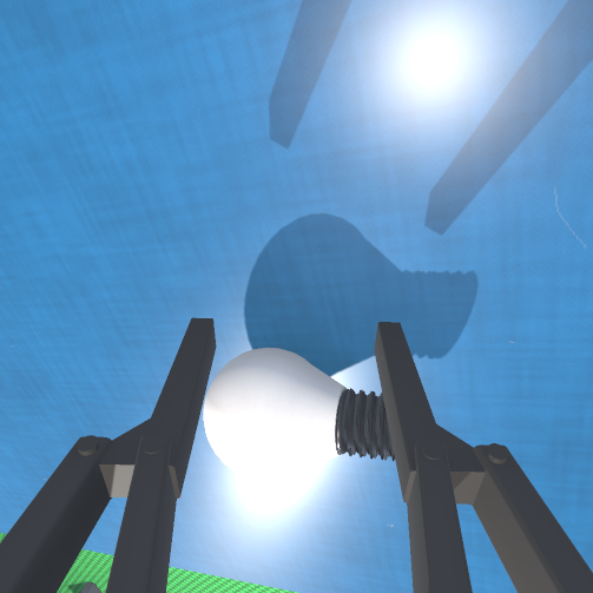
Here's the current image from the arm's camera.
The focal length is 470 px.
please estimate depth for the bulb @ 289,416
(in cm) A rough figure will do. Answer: 17 centimetres
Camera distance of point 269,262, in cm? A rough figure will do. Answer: 19 centimetres
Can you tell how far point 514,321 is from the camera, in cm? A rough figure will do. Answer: 17 centimetres
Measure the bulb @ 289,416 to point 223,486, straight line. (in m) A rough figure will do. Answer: 0.15 metres
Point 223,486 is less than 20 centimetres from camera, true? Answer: no
